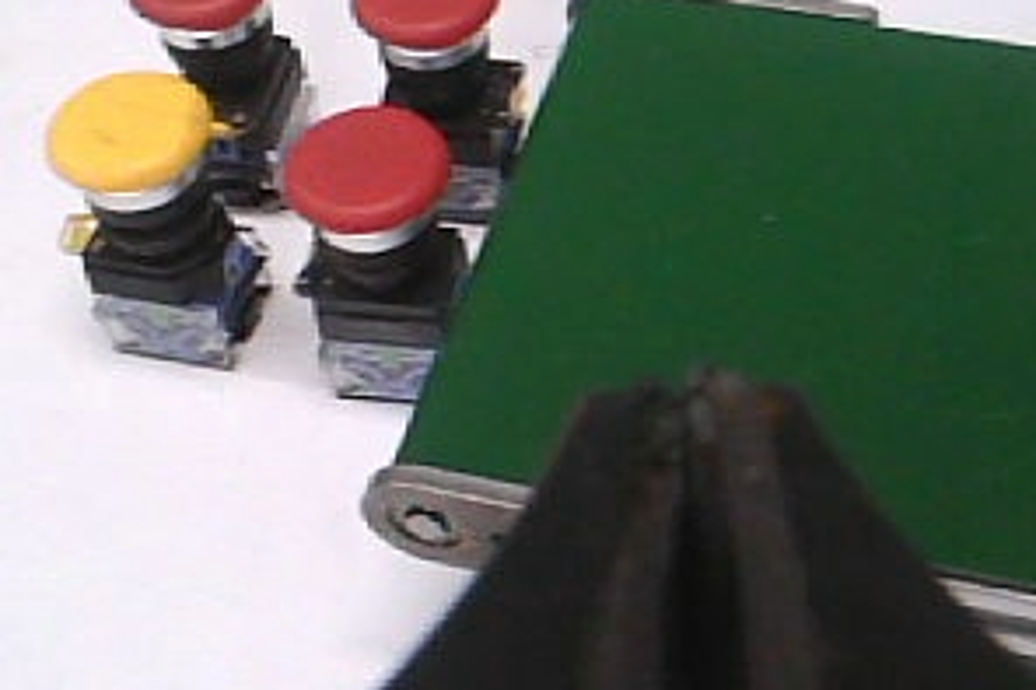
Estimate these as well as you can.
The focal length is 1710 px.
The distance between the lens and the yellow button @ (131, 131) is 40.0 cm.
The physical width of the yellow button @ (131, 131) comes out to 3.5 cm.
